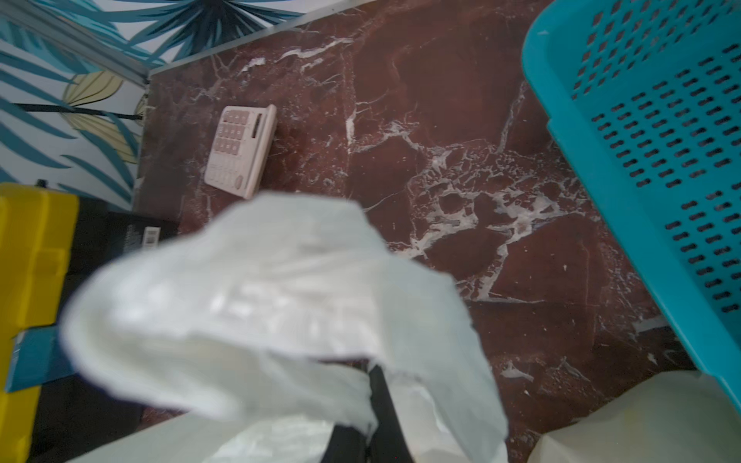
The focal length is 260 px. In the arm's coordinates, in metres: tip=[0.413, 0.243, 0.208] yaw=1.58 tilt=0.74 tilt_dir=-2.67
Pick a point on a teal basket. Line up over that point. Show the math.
Teal basket: pixel (634, 74)
Going straight down, the gripper lands at: (434, 314)
Offset right in the image ≈ 0.174 m
Offset up in the image ≈ 0.194 m
Image right, in the arm's axes = (cos(yaw), sin(yaw)) = (cos(1.58), sin(1.58)) = (-0.009, 1.000)
Image up, in the arm's axes = (-sin(yaw), cos(yaw)) = (-1.000, -0.009)
Move = offset right · image right + offset up · image up = 0.174 · (-0.009, 1.000) + 0.194 · (-1.000, -0.009) = (-0.196, 0.172) m
Goal = tip + move = (0.413, 0.243) + (-0.196, 0.172) = (0.217, 0.415) m
Length of the move = √((-0.196)² + 0.172²) = 0.261 m
Lined up already (within 0.02 m)? 0.261 ≥ 0.02, so no
